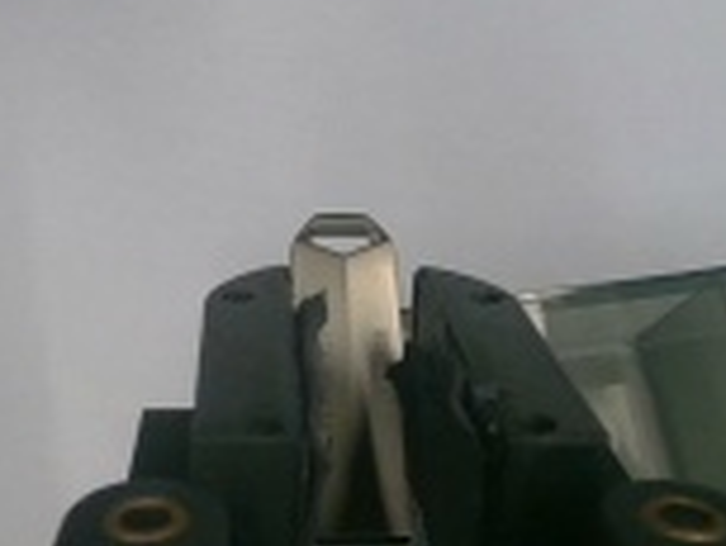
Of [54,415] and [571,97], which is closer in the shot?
[54,415]

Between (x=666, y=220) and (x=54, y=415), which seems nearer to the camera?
(x=54, y=415)

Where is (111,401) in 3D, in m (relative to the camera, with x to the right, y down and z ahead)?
(-0.050, 0.026, 0.201)

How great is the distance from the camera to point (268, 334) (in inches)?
3.49

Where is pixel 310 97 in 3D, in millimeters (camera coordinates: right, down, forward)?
(-12, -40, 233)

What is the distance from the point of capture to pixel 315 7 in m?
0.242

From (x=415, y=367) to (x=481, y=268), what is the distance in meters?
0.137

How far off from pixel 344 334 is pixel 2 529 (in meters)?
0.122

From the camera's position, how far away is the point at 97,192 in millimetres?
216

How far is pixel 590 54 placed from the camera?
25.1cm

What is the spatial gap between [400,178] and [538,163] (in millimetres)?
32

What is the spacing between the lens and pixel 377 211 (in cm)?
22.6

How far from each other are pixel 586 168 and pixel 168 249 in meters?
0.096

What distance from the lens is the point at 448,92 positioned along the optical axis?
0.240 metres

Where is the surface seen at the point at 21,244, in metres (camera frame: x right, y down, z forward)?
(-0.071, -0.006, 0.209)

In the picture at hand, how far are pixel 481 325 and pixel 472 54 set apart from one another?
0.166 metres

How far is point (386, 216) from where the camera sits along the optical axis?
0.743 ft

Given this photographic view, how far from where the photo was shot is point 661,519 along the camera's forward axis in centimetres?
7.0

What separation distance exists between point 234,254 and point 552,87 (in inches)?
3.39

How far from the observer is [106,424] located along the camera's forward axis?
199mm
